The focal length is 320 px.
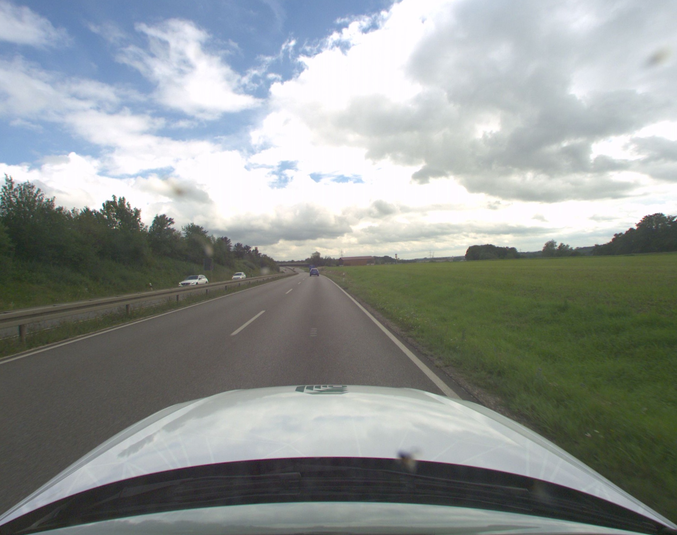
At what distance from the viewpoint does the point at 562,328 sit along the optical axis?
756 cm

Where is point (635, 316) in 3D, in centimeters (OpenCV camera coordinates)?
(604, 98, 692)

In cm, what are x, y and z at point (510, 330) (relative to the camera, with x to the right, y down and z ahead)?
(414, 152, 800)

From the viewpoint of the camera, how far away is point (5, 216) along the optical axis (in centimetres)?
2281

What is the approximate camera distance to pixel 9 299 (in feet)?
62.1

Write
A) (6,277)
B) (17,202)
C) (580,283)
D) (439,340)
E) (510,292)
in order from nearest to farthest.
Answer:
(439,340), (510,292), (580,283), (6,277), (17,202)

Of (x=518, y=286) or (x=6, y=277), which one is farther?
(x=6, y=277)

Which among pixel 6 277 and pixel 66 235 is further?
pixel 66 235

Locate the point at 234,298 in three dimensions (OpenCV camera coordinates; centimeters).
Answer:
(-572, 165, 1666)

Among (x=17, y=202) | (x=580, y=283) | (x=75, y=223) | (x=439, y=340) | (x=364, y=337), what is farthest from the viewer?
(x=75, y=223)

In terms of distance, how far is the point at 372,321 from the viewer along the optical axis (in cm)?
884

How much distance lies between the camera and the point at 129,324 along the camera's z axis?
29.0 feet

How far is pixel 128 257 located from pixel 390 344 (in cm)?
4185

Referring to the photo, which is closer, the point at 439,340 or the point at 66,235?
the point at 439,340

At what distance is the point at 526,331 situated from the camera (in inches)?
313

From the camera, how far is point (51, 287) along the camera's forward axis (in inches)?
927

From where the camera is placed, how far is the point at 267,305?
12906mm

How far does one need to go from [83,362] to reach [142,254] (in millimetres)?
38764

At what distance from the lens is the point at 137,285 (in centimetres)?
3351

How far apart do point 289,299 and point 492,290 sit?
30.7 ft

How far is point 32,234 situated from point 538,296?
3466cm

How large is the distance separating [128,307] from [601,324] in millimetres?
13524

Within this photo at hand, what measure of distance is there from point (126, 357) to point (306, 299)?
9.61m
